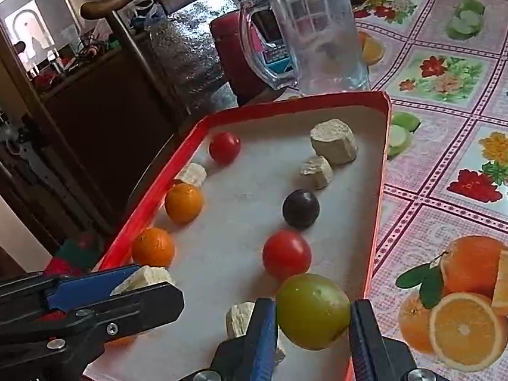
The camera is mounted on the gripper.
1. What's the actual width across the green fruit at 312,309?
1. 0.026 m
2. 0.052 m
1
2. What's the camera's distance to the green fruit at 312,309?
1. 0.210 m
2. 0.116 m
2
